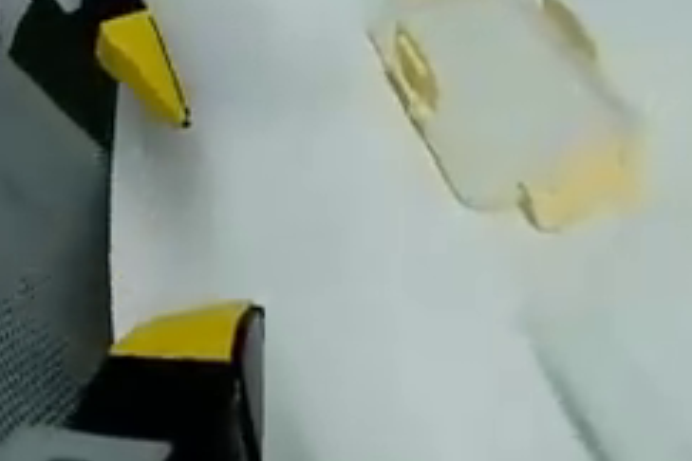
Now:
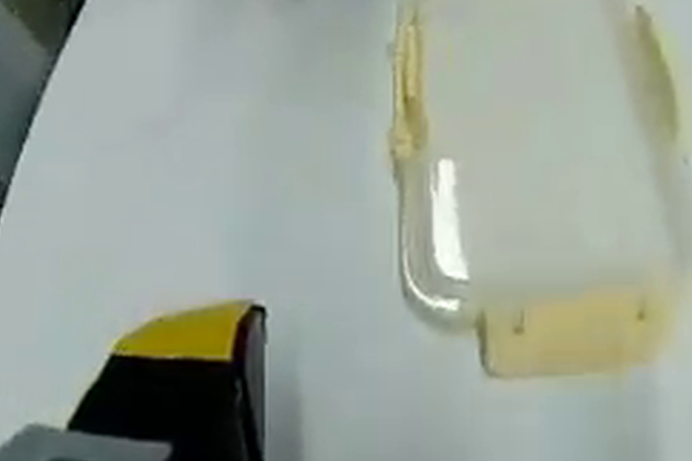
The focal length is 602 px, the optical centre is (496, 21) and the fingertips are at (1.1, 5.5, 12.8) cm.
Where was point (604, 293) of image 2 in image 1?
[594, 157]
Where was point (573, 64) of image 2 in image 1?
[510, 42]
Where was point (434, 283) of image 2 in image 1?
[474, 185]
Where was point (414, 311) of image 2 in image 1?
[467, 205]
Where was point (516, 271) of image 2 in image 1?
[526, 163]
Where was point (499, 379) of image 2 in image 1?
[546, 231]
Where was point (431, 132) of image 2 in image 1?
[431, 103]
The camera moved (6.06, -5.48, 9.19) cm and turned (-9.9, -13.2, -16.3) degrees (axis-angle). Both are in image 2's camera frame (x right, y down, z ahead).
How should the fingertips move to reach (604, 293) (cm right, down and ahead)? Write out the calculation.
Same point in image 1: (594, 157)
Lens distortion: too large to triangulate
Depth ≈ 19.2 cm
Right of the camera ≈ 3.8 cm
Down from the camera ≈ 9.5 cm
From the fingertips = (right, down, depth) - fingertips = (3.8, 9.5, 19.2) - (1.1, 5.5, 12.8) = (2.7, 4.0, 6.4) cm
Between the fingers? no
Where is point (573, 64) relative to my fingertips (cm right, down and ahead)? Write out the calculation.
Same point in image 1: (510, 42)
Lens distortion: small
Without the rotation = (510, 42) rotated by (9.9, 13.2, 16.3) degrees = (660, -39)
Disparity in y = -39 - 64 = -103 px
Pixels from centre = -39 - 21 = -60 px
Depth = (focal length · move down - pixels from centre · move ahead) / disparity = (602 · (-5.48) - (-60) · 9.19) / (-103) = (-3298.96 - (-551.4)) / (-103) = -2747.56 / (-103) = 26.7 cm
Right of the camera = (x - centre x) · depth / focal length = (573 - 496) · 26.7 / 602 = 3.4 cm
Down from the camera = (y - centre y) · depth / focal length = (64 - 21) · 26.7 / 602 = 1.9 cm
From the fingertips = (right, down, depth) - fingertips = (3.4, 1.9, 26.7) - (1.1, 5.5, 12.8) = (2.3, -3.6, 13.9) cm
Between the fingers? no
